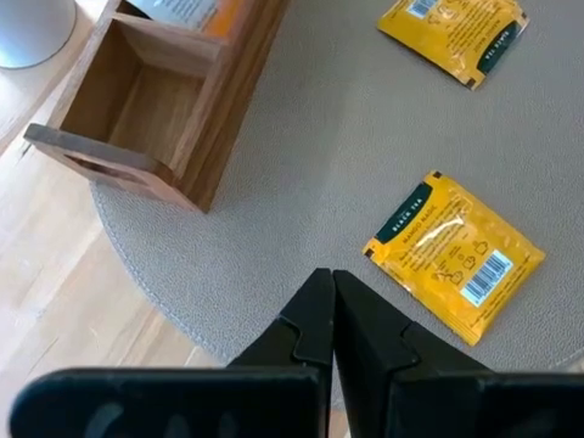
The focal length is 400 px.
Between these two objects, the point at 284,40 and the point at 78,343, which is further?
the point at 284,40

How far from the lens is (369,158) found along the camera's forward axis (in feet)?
0.79

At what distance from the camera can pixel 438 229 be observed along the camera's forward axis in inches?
8.64

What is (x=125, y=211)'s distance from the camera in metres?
0.24

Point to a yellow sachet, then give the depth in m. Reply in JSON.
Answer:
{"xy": [455, 254], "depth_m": 0.215}

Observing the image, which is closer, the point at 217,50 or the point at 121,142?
the point at 217,50

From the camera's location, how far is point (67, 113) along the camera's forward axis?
208mm

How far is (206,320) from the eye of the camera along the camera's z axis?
225 millimetres

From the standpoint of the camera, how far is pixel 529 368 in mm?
204

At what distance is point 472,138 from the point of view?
0.779ft

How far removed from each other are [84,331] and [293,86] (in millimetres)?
196

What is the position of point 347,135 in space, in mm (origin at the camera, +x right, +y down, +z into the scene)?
(35, -52, 245)

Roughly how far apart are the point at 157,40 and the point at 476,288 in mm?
225

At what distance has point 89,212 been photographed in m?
0.25

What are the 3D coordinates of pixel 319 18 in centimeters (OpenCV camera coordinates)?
(1.9, -13.6, 26.8)

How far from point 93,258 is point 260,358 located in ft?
0.70

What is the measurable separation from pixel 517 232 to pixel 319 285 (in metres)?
0.17

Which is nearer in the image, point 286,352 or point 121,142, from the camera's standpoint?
point 286,352
